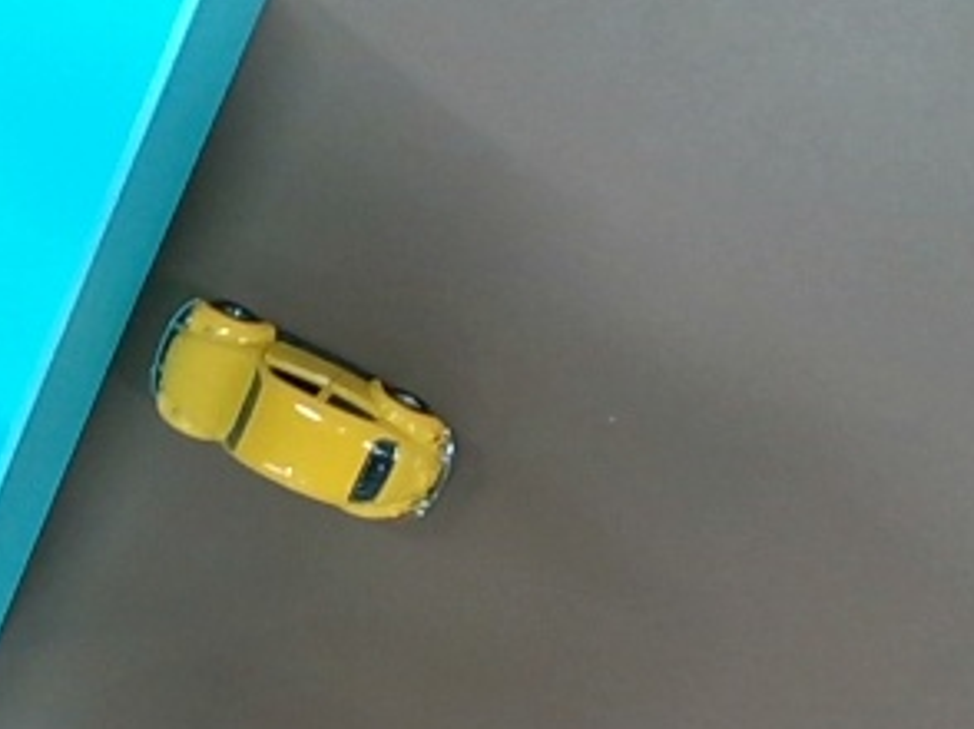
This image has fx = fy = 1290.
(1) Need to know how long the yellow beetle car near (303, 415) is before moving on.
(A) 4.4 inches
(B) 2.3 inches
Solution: (A)
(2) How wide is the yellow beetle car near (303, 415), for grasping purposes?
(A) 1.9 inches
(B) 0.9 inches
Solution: (A)
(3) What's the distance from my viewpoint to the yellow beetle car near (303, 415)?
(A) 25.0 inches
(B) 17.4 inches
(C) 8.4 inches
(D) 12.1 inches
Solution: (B)
